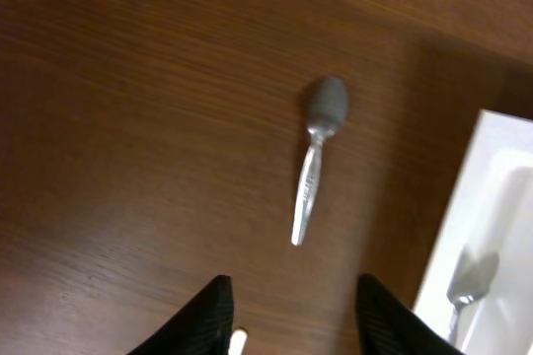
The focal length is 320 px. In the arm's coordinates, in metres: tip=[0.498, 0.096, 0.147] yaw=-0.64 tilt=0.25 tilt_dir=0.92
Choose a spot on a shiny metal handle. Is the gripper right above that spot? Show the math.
Shiny metal handle: at (310, 173)
Spot straight below the gripper: (295, 180)
Gap right in the picture ~ 0.010 m
Gap up in the picture ~ 0.008 m
Picture right, in the arm's axes = (cos(yaw), sin(yaw)) = (cos(-0.64), sin(-0.64)) = (0.802, -0.597)
Picture up, in the arm's axes = (-sin(yaw), cos(yaw)) = (0.597, 0.802)
Move = gap right * picture right + gap up * picture up = 0.010 * (0.802, -0.597) + 0.008 * (0.597, 0.802) = (0.013, 0.000) m
Goal = tip + move = (0.498, 0.096) + (0.013, 0.000) = (0.511, 0.096) m
Distance to move = sqrt(0.013**2 + 0.000**2) = 0.013 m
Lined up (within 0.02 m)? 0.013 < 0.02, so yes
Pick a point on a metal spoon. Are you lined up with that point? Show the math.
Metal spoon: at (330, 100)
Spot straight below the gripper: (295, 180)
Gap right in the picture ~ 0.024 m
Gap up in the picture ~ 0.060 m
Picture right, in the arm's axes = (cos(yaw), sin(yaw)) = (cos(-0.64), sin(-0.64)) = (0.802, -0.597)
Picture up, in the arm's axes = (-sin(yaw), cos(yaw)) = (0.597, 0.802)
Move = gap right * picture right + gap up * picture up = 0.024 * (0.802, -0.597) + 0.060 * (0.597, 0.802) = (0.055, 0.034) m
Goal = tip + move = (0.498, 0.096) + (0.055, 0.034) = (0.553, 0.130) m
Distance to move = sqrt(0.055**2 + 0.034**2) = 0.065 m
Lined up (within 0.02 m)? 0.065 >= 0.02, so no
